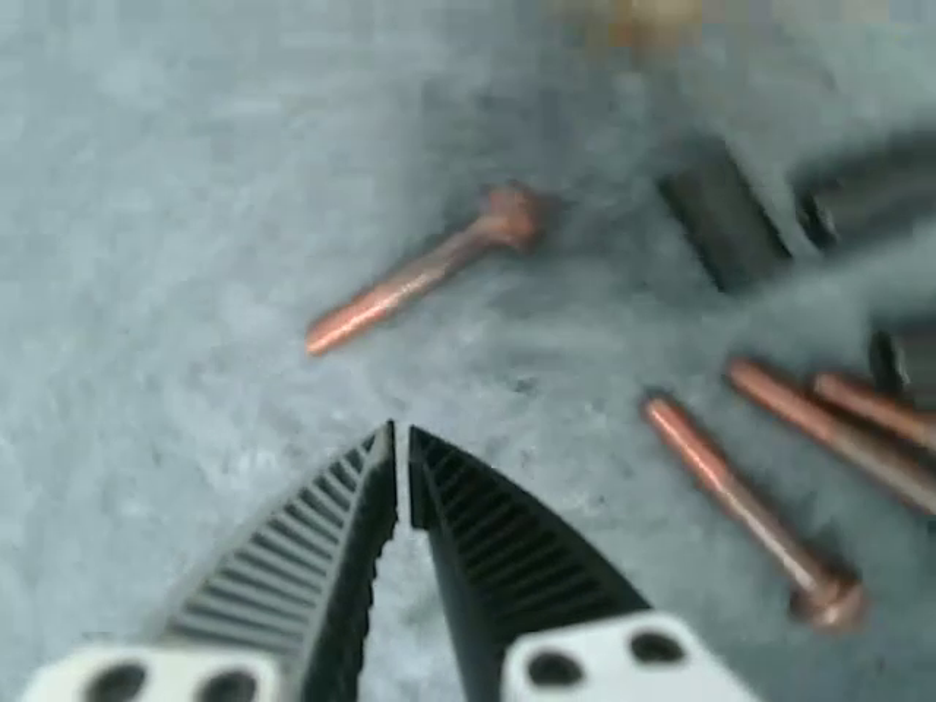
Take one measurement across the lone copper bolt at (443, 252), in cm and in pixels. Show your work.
True size ≈ 7.3 cm
Edges: (315, 320), (541, 202)
Apparent size = √((541 - 315)² + (320 - 202)²) = 255 px
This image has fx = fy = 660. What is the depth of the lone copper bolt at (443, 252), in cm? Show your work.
Depth = focal length × true size / apparent size = 660 × 7.3 / 255 = 18.9 cm
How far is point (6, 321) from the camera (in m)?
0.21
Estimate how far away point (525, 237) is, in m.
0.18
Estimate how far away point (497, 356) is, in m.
0.18
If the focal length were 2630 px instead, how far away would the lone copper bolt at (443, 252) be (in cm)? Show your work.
Depth = focal length × true size / apparent size = 2630 × 7.3 / 255 = 75.3 cm
